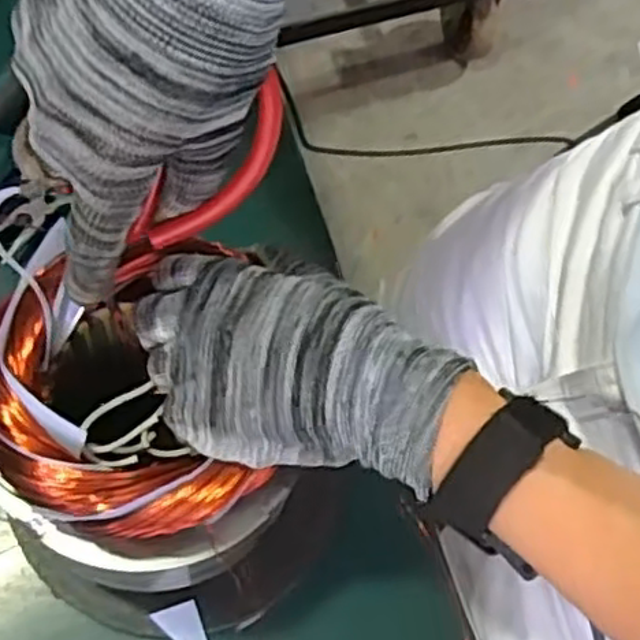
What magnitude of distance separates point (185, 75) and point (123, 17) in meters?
0.025

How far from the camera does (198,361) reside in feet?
1.092

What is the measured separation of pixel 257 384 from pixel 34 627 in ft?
0.765

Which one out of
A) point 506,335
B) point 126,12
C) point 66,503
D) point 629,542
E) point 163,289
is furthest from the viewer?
point 506,335

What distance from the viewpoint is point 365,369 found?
0.338 meters

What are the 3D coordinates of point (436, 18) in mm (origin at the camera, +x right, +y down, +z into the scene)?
(196, -509, 1494)

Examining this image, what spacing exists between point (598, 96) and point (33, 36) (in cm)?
138.9

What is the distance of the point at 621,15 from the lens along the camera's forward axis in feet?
5.166

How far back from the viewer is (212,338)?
0.331m

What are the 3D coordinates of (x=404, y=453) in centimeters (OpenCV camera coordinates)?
(3.2, 5.2, 33.5)

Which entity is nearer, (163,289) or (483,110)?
(163,289)

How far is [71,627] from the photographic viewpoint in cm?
45.6

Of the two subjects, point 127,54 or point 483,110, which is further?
point 483,110

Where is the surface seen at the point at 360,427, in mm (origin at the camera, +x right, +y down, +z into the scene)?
(16, 43, 340)

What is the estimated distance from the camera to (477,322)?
1.813 feet

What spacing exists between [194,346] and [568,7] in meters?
1.457

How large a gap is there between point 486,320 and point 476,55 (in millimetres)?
1055

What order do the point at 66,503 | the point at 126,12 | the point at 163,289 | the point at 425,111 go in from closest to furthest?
the point at 126,12
the point at 66,503
the point at 163,289
the point at 425,111

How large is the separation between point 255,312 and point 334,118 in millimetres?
1194

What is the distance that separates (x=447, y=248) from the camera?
58.9 centimetres

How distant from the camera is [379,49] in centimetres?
149.7

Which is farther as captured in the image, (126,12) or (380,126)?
(380,126)

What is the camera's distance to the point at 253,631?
46.7cm
